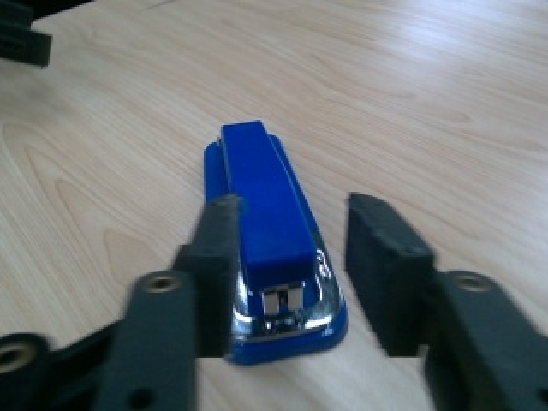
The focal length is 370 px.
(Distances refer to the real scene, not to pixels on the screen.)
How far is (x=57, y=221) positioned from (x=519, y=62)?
0.362 m

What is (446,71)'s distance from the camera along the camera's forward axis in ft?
0.990

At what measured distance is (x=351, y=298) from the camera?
171 millimetres

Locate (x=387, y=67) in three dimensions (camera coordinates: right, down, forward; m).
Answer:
(0.093, -0.113, 0.307)

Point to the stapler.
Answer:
[266,206]

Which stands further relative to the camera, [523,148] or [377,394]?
[523,148]

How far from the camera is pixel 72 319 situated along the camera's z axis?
0.546 ft

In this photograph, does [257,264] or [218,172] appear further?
[218,172]

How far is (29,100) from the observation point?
0.290 meters

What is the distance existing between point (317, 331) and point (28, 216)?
0.175m

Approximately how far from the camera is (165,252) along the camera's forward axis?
19.0 centimetres

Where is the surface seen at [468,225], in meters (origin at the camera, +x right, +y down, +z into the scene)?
(0.102, 0.010, 0.198)

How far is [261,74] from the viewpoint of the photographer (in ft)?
1.001

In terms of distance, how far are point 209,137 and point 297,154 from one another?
2.41 inches

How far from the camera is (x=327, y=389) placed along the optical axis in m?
0.145

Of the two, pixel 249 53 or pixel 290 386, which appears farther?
pixel 249 53

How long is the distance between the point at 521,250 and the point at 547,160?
0.079 metres

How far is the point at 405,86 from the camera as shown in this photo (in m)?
0.288
